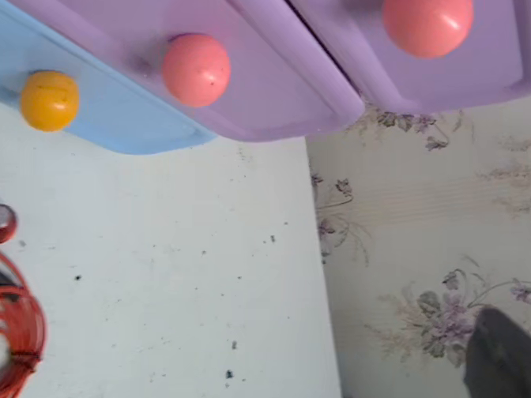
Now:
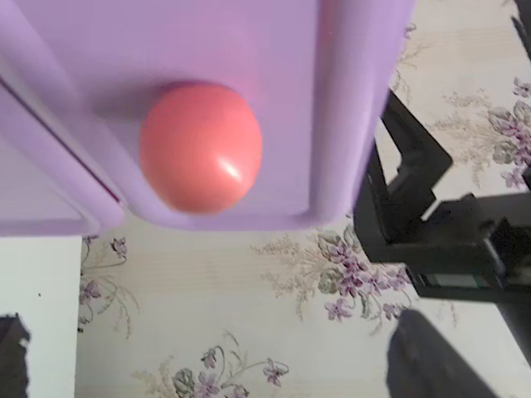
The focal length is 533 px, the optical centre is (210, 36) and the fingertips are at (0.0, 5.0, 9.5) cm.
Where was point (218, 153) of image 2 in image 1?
[439, 11]
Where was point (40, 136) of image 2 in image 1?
[304, 34]
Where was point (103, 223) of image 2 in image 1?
[347, 117]
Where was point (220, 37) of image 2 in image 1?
out of view
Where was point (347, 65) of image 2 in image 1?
out of view
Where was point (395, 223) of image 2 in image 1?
out of view
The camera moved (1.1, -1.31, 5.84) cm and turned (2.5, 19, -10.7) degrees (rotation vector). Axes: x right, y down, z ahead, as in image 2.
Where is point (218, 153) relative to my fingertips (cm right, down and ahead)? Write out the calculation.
Match in image 1: (439, 11)
Lens distortion: small, but non-square pixels can throw off triangulation
Depth by eye ≈ 9.3 cm
Right of the camera = (x - centre x) * depth / focal length = (218 - 210) * 9.3 / 533 = 0.1 cm
Down from the camera = (y - centre y) * depth / focal length = (153 - 36) * 9.3 / 533 = 2.0 cm
Offset = (right, down, depth) - fingertips = (0.1, 2.0, 9.3) - (0.0, 5.0, 9.5) = (0.1, -3.0, -0.2) cm
Between the fingers? no
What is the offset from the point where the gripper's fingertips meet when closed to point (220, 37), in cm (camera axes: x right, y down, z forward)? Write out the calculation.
Match in image 1: out of view, so can't triangulate
Depth by eye ≈ 8.6 cm
Right of the camera = (x - centre x) * depth / focal length = (220 - 210) * 8.6 / 533 = 0.2 cm
Down from the camera = (y - centre y) * depth / focal length = (37 - 36) * 8.6 / 533 = 0.0 cm
Offset = (right, down, depth) - fingertips = (0.2, 0.0, 8.6) - (0.0, 5.0, 9.5) = (0.2, -5.0, -0.9) cm
Between the fingers? no
